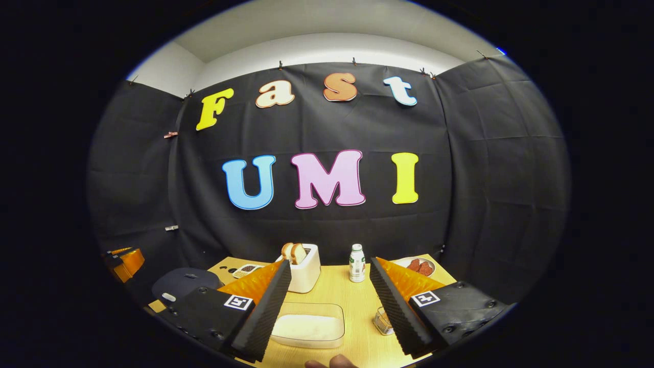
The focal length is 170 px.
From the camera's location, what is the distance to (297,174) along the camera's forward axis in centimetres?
81.4

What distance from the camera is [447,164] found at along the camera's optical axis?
83.9 cm

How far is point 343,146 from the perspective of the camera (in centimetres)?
82.3

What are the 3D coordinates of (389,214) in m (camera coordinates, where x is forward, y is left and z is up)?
(0.828, -0.330, -0.164)

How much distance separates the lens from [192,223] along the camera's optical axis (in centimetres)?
75.7

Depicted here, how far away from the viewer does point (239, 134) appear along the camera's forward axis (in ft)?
2.60

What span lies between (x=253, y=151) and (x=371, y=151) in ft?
2.06

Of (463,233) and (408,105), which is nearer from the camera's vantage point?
(463,233)

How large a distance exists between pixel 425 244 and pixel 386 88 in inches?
45.12

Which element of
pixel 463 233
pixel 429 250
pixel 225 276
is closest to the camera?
pixel 225 276

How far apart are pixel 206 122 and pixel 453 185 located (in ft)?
5.43

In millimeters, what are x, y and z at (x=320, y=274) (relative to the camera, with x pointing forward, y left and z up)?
(663, 36, -454)

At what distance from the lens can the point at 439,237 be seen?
2.745ft

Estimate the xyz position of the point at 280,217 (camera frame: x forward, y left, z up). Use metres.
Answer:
(0.816, 0.246, -0.174)

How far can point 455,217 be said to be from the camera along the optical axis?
786mm

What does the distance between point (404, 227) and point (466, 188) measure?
0.49 metres

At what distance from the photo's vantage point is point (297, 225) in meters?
0.82

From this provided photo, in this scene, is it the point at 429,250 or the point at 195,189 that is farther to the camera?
the point at 429,250

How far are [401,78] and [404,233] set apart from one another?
1186mm

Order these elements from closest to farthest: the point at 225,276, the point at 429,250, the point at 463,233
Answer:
1. the point at 225,276
2. the point at 463,233
3. the point at 429,250

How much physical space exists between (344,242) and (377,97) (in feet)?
3.18

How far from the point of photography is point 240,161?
79.5 centimetres
